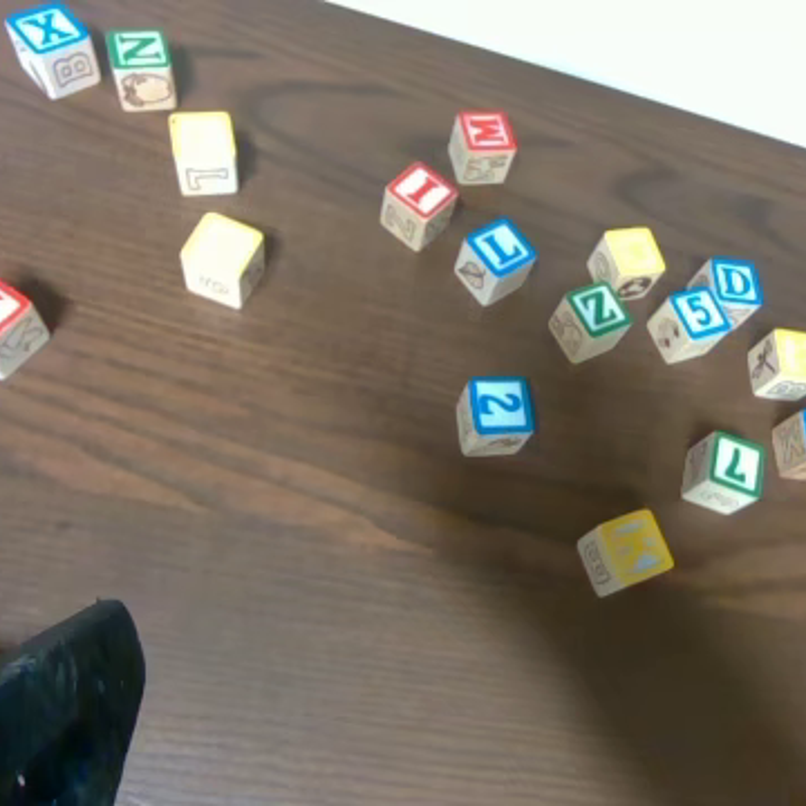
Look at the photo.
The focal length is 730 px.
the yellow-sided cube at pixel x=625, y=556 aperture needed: 40 mm.
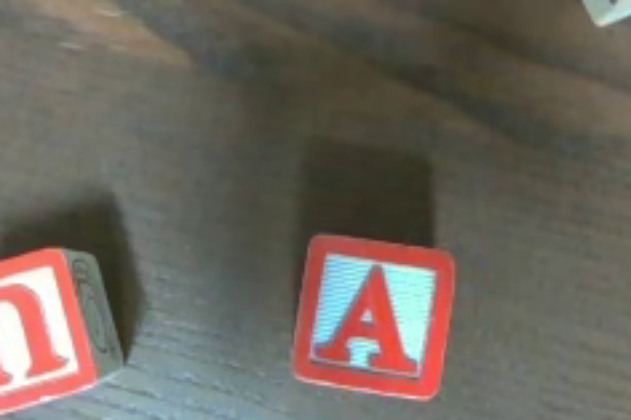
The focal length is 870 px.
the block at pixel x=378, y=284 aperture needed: 29 mm.
